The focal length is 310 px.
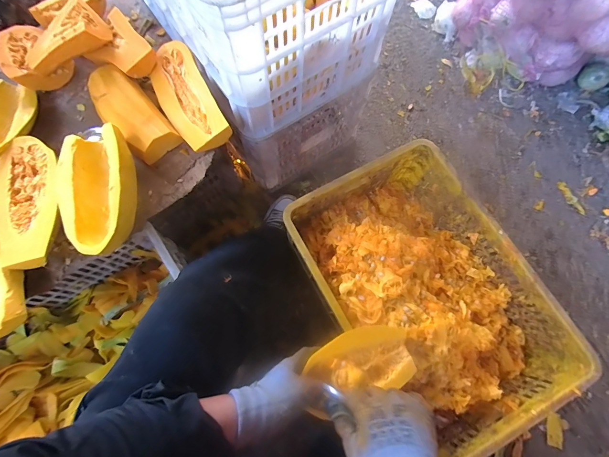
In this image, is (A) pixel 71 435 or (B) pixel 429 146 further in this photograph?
(B) pixel 429 146

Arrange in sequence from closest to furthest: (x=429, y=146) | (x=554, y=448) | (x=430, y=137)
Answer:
(x=429, y=146) < (x=554, y=448) < (x=430, y=137)

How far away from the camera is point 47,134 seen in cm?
59.0

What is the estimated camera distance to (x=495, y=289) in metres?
0.651

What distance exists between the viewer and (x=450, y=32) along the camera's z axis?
1029 millimetres

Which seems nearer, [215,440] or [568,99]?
[215,440]

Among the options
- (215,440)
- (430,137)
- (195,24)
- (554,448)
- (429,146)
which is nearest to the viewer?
(215,440)

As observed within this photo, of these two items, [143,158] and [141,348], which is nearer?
[141,348]

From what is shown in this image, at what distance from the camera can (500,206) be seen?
90.6 centimetres

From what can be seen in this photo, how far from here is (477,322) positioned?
0.621 metres

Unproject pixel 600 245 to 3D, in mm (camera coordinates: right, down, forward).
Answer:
(792, 44, 862)

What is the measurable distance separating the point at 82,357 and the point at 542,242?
115.6cm

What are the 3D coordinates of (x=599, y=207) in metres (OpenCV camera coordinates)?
(0.822, -0.058, 0.898)

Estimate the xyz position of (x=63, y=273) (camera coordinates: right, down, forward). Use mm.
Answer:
(-427, 80, 526)

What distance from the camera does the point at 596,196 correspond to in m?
0.934

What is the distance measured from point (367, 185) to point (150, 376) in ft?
1.763

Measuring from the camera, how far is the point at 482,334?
1.885 ft

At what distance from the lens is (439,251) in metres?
0.640

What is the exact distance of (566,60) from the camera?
0.882 meters

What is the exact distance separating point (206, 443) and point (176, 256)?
384mm

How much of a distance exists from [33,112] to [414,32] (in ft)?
3.714

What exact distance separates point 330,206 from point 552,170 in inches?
27.71

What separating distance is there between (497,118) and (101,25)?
1.074 metres
